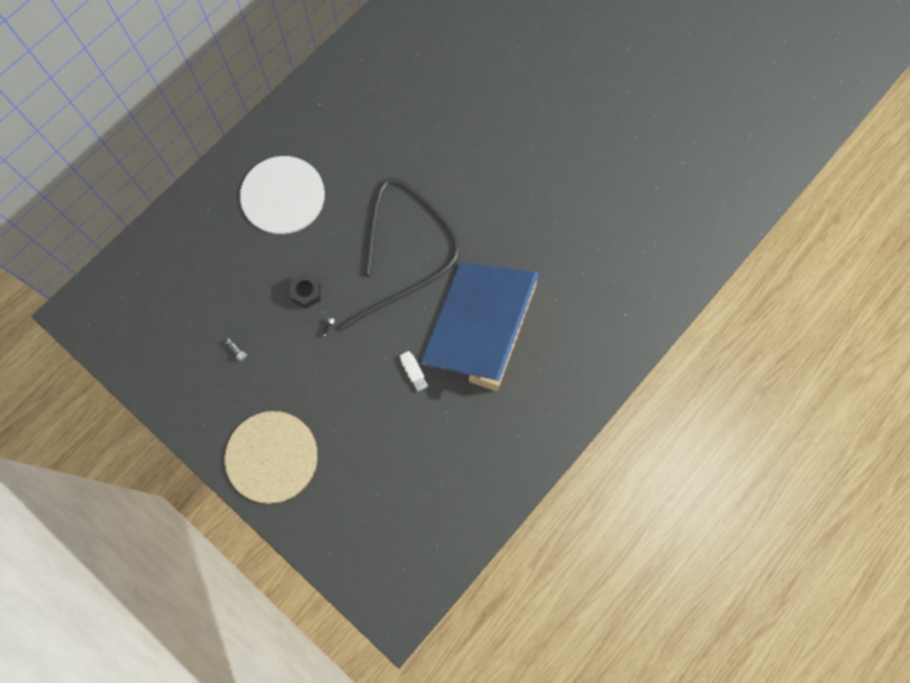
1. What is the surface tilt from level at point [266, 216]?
0 deg.
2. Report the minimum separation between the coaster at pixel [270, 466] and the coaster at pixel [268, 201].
0.210 m.
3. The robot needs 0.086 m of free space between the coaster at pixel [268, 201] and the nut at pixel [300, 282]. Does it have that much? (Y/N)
N.
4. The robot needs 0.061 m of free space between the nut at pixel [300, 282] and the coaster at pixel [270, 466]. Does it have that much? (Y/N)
Y.
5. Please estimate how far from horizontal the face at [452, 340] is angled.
31 deg.
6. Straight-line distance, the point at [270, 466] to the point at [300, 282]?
0.207 m.
